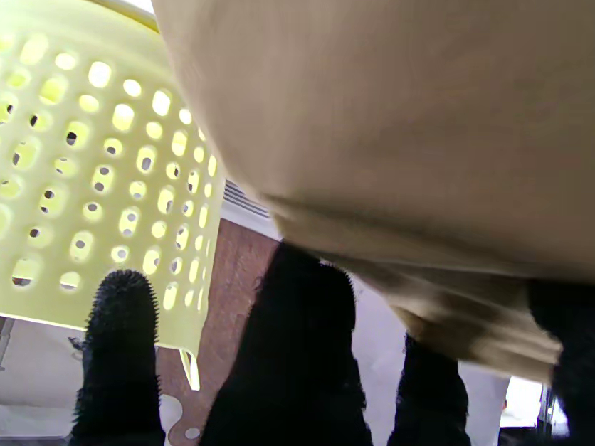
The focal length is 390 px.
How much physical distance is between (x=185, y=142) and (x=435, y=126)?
188mm

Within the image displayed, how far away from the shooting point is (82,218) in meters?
0.201

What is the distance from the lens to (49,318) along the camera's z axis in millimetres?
184

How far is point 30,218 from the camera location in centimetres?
18.9

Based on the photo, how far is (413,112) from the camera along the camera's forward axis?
7.7 centimetres

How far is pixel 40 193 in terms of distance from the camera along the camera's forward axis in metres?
0.193

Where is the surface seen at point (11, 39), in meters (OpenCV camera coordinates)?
(-0.144, -0.092, 0.203)

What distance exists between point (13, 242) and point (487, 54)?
0.669ft

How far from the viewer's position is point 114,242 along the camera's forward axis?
209 millimetres

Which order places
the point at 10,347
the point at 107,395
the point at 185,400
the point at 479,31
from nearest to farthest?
the point at 479,31 → the point at 107,395 → the point at 10,347 → the point at 185,400

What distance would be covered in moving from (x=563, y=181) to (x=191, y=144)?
8.19 inches

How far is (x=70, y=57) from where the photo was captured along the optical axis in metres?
0.206

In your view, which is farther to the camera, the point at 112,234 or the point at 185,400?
the point at 185,400

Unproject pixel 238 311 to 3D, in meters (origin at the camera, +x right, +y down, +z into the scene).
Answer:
(-0.085, 0.131, 0.579)

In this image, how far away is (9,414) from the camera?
1.305ft

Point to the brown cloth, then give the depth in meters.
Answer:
[480, 108], 0.071 meters

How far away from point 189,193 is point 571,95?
20.9cm

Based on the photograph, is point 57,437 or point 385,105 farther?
point 57,437
